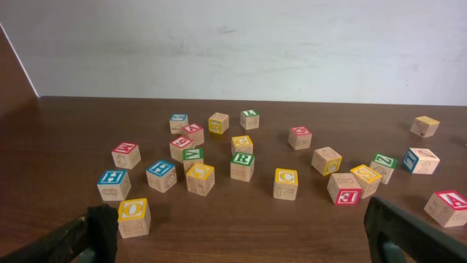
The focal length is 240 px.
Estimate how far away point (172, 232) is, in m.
0.280
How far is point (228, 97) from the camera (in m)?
0.624
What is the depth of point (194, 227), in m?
0.286
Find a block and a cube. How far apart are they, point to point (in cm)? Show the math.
Block: at (446, 204), depth ≈ 28.4 cm
Cube: at (114, 185), depth ≈ 30.7 cm
Gap in the image plane ≈ 41.4 cm
Depth gap = 30.7 - 28.4 = 2.3 cm
Distance = sqrt(gap in the image plane^2 + depth gap^2) = sqrt(41.4^2 + 2.3^2) = 41.5 cm
